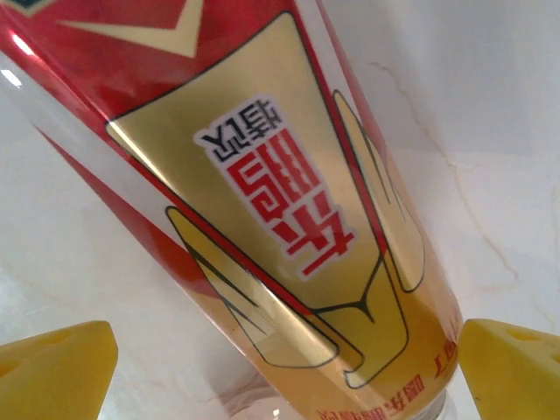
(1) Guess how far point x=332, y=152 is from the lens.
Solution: 72 millimetres.
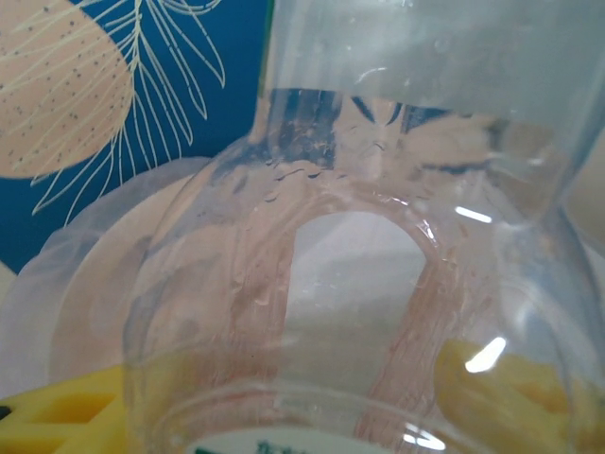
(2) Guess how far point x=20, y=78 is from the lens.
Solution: 296 millimetres.
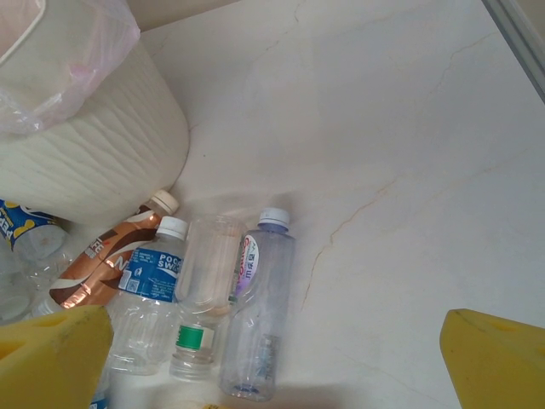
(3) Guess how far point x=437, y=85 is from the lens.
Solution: 414 millimetres.
